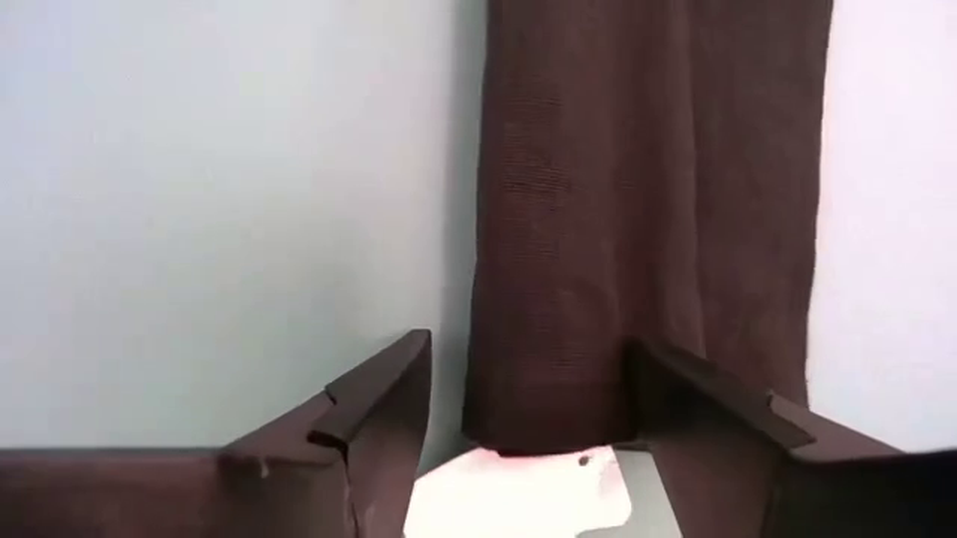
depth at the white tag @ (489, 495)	11 centimeters
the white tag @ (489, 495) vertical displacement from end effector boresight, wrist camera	Down by 3 centimeters
